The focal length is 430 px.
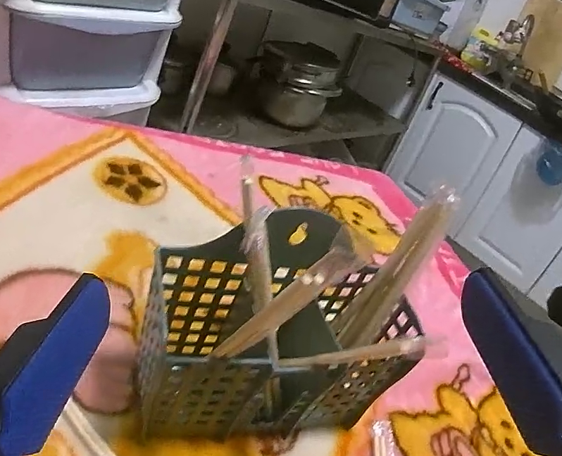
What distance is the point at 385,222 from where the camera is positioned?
64.4cm

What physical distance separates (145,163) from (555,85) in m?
2.003

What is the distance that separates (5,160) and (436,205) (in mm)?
441

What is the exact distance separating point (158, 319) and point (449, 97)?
1.658 m

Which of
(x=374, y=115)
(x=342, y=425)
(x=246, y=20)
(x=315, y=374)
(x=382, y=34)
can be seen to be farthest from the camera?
(x=374, y=115)

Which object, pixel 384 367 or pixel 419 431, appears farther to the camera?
pixel 419 431

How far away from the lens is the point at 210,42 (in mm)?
747

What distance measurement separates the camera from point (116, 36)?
658 millimetres

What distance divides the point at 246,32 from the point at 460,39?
48.02 inches

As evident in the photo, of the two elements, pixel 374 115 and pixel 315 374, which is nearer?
pixel 315 374

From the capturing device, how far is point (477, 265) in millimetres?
1725

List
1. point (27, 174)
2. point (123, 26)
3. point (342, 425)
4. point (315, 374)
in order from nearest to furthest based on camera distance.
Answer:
point (315, 374), point (342, 425), point (27, 174), point (123, 26)

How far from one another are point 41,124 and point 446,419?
582 millimetres

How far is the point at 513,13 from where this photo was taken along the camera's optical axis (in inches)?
69.52

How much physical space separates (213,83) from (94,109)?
491 mm

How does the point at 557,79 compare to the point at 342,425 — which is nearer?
the point at 342,425

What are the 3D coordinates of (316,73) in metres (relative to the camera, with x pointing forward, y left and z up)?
(1.076, -0.093, 0.399)

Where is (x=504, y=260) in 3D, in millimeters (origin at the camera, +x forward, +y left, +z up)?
(1641, -924, -162)

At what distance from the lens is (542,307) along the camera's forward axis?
1566mm

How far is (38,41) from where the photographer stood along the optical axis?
0.570 metres

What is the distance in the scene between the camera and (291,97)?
3.630 ft

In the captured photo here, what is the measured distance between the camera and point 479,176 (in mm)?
1611

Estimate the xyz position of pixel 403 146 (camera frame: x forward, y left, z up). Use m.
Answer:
(1.787, -0.527, 0.339)
